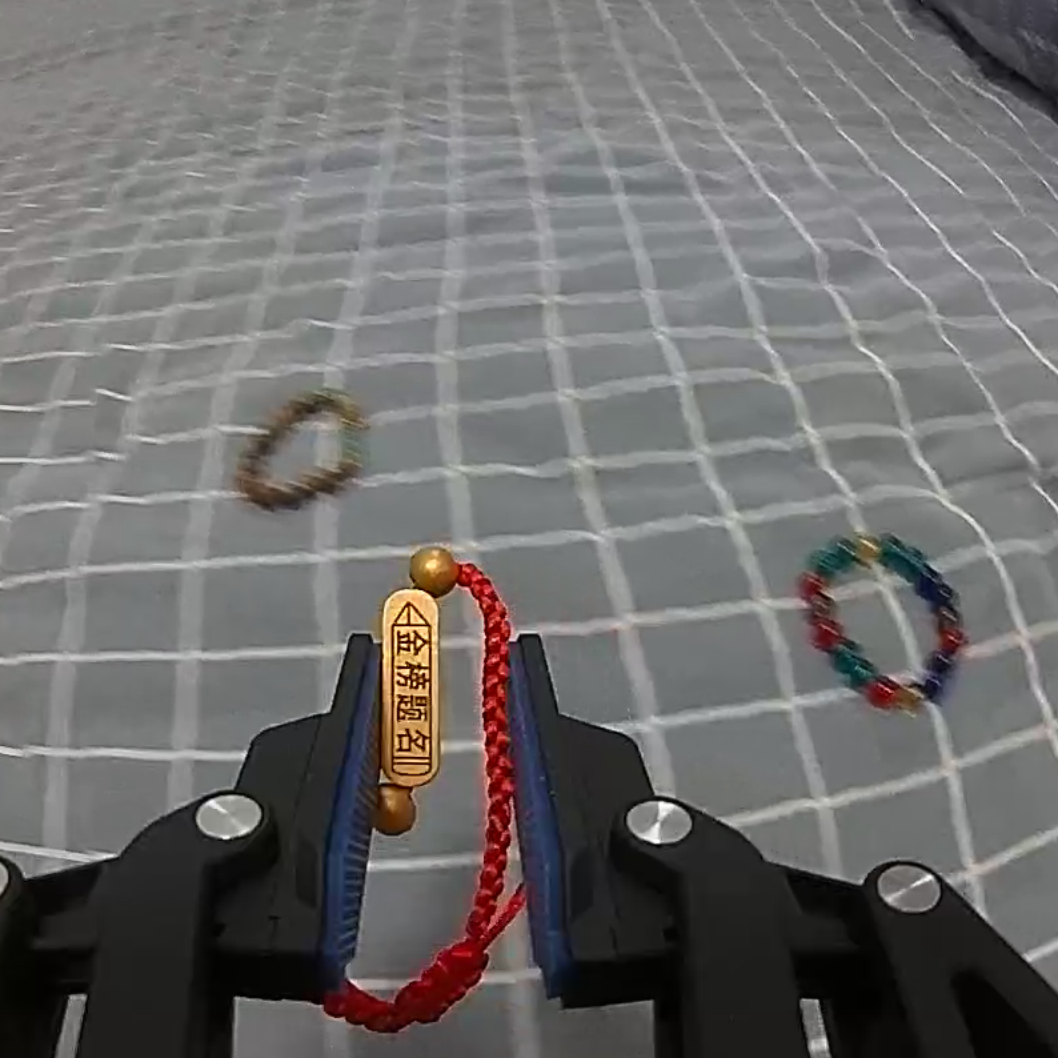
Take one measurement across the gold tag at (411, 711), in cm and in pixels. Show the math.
Actual size ≈ 2.9 cm
Edge pixels: (410, 589), (412, 786)
Apparent size = sqrt((412 - 410)^2 + (786 - 589)^2) = 197 px
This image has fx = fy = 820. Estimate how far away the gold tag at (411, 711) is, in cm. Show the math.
Distance from the camera = focal length * actual size / apparent size = 820 * 2.9 / 197 = 12.1 cm
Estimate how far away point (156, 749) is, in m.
0.25
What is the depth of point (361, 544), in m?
0.29
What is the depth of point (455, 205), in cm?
47.6
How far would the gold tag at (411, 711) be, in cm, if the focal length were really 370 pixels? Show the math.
Distance from the camera = focal length * actual size / apparent size = 370 * 2.9 / 197 = 5.4 cm
